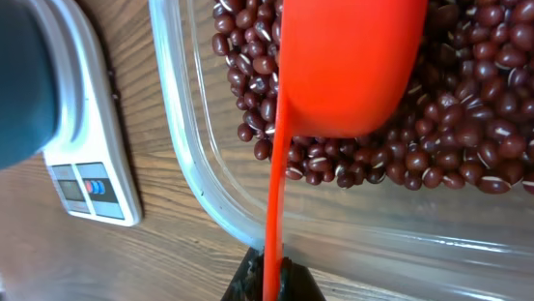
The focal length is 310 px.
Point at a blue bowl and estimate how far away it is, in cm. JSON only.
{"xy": [14, 74], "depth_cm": 21.5}
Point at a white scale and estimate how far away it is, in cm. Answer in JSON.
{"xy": [85, 158], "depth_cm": 28.3}
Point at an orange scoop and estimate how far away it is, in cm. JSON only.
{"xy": [353, 15], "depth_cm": 7.1}
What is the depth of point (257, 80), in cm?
10.0
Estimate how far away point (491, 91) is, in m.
0.086
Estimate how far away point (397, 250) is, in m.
0.144
